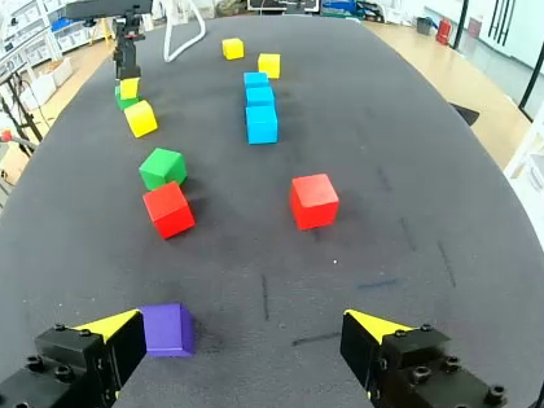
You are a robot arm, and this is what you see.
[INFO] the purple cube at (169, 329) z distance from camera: 14 centimetres.
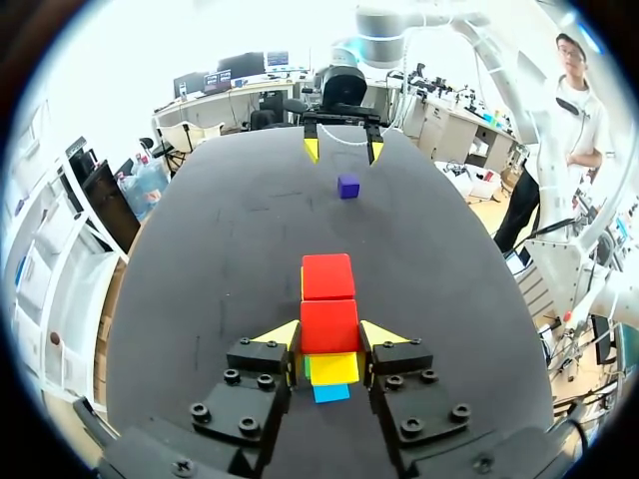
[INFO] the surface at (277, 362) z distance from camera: 7 centimetres.
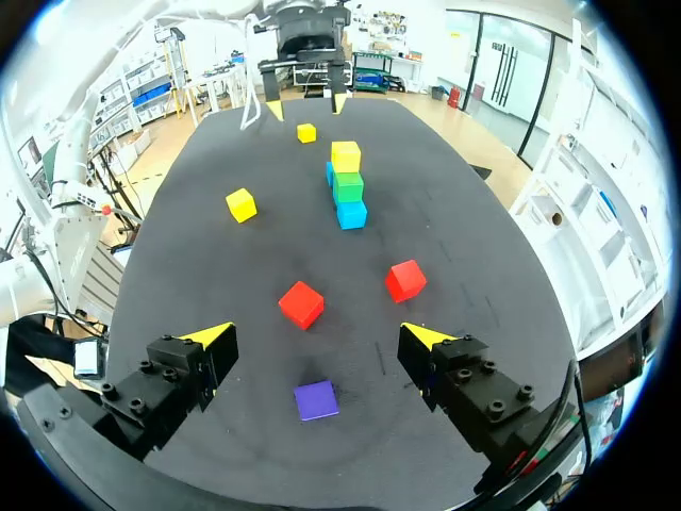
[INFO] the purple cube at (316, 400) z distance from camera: 15 centimetres.
